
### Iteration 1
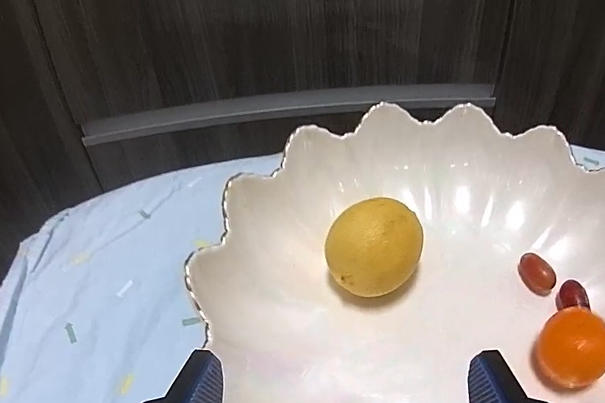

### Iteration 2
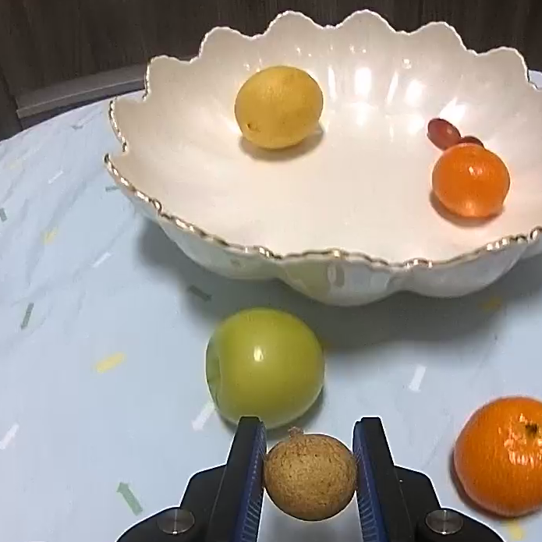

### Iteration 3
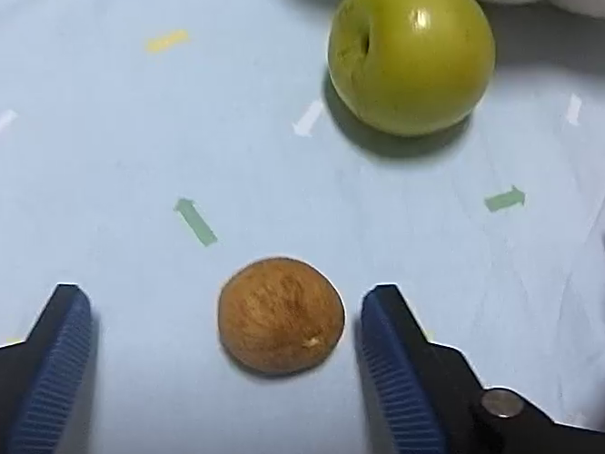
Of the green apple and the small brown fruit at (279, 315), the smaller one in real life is the small brown fruit.
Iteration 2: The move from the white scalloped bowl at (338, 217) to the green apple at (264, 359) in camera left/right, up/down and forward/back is 1.3 inches to the left, 2.8 inches down and 3.8 inches back.
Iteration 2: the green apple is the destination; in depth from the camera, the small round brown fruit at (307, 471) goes farther
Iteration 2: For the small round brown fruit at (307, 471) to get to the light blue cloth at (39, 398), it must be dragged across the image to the left.
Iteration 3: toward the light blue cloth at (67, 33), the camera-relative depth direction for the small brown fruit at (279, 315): farther
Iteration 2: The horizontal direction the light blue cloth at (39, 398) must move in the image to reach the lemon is right.
